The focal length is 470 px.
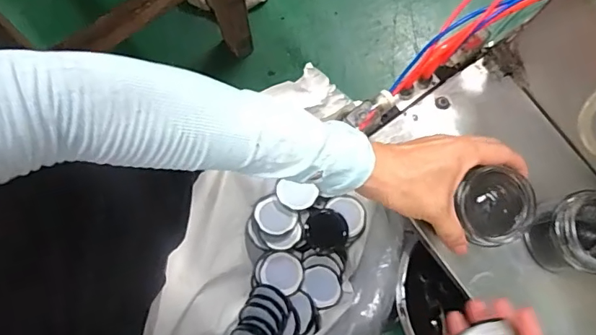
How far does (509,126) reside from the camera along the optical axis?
471 mm

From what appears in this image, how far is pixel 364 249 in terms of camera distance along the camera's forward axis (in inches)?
26.60

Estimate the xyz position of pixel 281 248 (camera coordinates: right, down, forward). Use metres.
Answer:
(-0.023, 0.116, 0.665)

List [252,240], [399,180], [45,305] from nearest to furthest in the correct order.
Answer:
[399,180], [45,305], [252,240]

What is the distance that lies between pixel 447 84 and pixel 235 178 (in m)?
0.312

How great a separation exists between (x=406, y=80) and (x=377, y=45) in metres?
0.391

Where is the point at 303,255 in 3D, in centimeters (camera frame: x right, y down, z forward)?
(0.8, 13.1, 69.4)

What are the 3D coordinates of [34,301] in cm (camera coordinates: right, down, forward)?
(-21.7, 11.0, 38.4)

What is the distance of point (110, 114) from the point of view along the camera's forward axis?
25.8cm

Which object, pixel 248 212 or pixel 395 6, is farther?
pixel 395 6

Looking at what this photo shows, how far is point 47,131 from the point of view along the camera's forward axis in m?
0.246

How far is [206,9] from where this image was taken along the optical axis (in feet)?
2.578

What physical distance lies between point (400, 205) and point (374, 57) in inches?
19.62

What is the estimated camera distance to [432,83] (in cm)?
45.7

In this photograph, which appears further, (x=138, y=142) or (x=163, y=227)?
(x=163, y=227)

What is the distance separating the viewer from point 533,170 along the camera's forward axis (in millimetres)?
469

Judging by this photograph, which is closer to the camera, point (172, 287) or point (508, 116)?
point (508, 116)

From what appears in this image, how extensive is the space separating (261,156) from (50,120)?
0.124 m

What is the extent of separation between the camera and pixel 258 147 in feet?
0.991

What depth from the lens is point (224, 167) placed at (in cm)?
31.0

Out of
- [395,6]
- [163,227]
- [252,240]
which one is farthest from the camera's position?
[395,6]

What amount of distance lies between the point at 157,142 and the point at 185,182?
0.177 m
